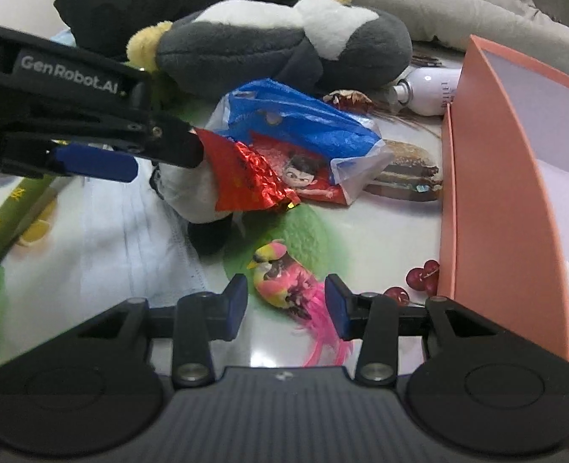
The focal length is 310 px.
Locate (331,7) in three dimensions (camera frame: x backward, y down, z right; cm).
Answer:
(-27.6, -24.2, 5.2)

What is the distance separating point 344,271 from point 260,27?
24.2 cm

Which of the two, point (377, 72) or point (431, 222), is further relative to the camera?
point (377, 72)

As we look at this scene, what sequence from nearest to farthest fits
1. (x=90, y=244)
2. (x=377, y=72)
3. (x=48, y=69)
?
1. (x=48, y=69)
2. (x=90, y=244)
3. (x=377, y=72)

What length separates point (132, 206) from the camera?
0.240 meters

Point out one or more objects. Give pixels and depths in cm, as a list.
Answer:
- red snack packet (246,173): 20.4 cm

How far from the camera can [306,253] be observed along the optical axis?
22.0 cm

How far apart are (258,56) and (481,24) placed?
434 millimetres

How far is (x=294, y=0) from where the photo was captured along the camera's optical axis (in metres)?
0.386

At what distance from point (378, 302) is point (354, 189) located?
0.532ft

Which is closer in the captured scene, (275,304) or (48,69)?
(48,69)

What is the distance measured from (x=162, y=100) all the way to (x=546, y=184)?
0.457 m

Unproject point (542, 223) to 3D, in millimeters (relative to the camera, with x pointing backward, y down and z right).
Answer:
(-86, -1, 94)

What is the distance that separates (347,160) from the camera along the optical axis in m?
0.230

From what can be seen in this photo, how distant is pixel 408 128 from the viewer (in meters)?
0.318

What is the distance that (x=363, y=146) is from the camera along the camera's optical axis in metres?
0.228

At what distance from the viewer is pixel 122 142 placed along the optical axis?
10.8 centimetres

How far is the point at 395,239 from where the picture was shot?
22.8 centimetres
